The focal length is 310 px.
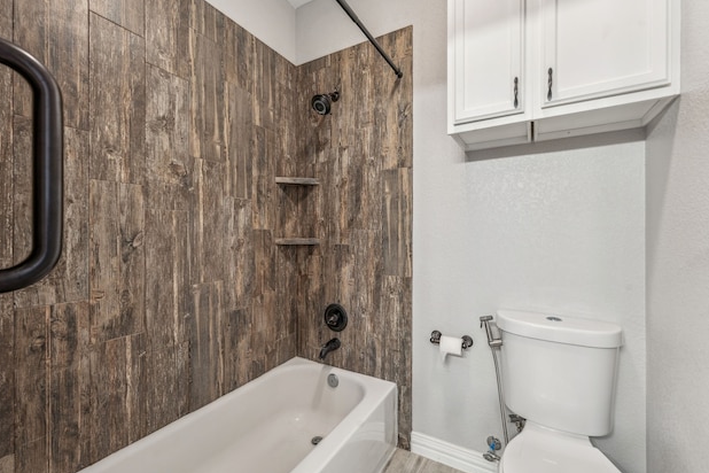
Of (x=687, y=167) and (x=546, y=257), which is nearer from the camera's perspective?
(x=687, y=167)

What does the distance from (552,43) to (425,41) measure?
757mm

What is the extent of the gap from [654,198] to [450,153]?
87cm

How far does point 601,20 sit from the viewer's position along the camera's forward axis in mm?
1090

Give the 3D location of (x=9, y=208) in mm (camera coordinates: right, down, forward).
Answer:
(-1094, -89, 1010)

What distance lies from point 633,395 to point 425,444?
3.40ft

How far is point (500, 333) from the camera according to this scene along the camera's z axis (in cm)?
151

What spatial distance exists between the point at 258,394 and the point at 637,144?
7.40 ft

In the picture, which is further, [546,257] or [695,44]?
[546,257]

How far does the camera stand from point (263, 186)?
1952mm

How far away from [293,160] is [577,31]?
165 cm

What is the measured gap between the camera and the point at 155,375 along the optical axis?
139 centimetres

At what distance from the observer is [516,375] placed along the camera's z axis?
1.39 meters

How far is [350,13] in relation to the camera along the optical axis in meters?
1.33

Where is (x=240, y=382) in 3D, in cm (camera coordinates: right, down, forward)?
(-65, 84, 180)

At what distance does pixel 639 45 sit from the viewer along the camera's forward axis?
104cm

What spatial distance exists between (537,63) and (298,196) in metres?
1.52

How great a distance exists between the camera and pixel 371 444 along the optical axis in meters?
1.55

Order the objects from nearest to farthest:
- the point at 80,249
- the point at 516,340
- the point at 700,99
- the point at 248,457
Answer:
1. the point at 700,99
2. the point at 80,249
3. the point at 516,340
4. the point at 248,457

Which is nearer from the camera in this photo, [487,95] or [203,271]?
[487,95]

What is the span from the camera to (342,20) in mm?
2005

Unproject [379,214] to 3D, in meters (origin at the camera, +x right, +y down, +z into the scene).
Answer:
(0.15, -0.14, 1.89)

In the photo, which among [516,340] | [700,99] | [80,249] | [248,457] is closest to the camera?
[700,99]
